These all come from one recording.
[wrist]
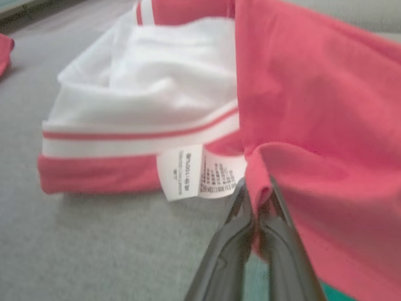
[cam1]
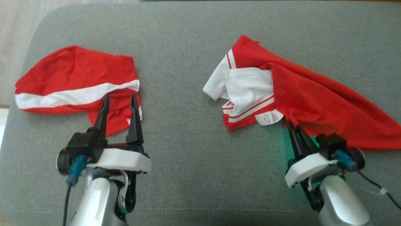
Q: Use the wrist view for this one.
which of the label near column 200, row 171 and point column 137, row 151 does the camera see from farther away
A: point column 137, row 151
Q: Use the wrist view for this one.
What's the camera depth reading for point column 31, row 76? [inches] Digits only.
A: 12.4
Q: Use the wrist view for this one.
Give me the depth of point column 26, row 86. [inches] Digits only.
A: 11.7
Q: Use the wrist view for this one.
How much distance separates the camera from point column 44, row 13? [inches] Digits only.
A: 94.9
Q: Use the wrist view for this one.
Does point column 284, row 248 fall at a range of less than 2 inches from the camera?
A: no
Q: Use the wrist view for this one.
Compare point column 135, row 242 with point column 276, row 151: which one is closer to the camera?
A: point column 276, row 151
